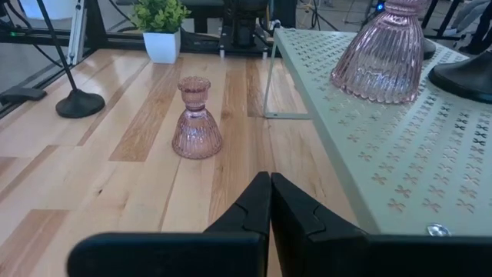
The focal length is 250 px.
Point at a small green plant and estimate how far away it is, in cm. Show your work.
Position in the image: (159, 15)
Edge pixels: (132, 16), (186, 16)
Span in the image = 186 - 132 = 54 px
Physical span ~ 10.7 cm
Distance from the camera = focal length * physical span / span in the image = 250 * 10.7 / 54 = 49.5 cm
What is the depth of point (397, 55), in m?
0.18
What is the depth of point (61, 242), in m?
0.22
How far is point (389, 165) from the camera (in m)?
0.13
